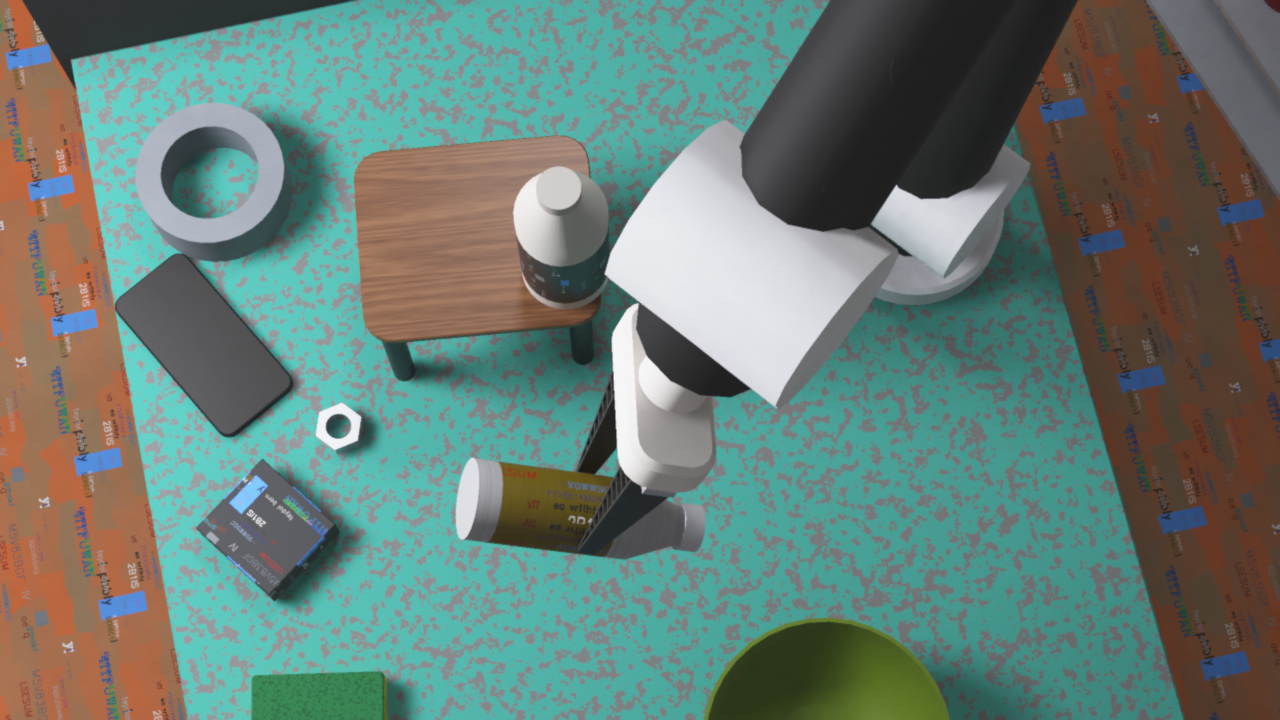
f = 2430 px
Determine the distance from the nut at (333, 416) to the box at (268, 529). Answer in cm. 10
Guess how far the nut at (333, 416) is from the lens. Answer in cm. 187
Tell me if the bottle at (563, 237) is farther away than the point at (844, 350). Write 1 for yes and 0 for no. 0
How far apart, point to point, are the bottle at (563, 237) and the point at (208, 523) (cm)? 39
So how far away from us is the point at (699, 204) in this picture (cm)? 125
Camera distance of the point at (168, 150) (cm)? 189
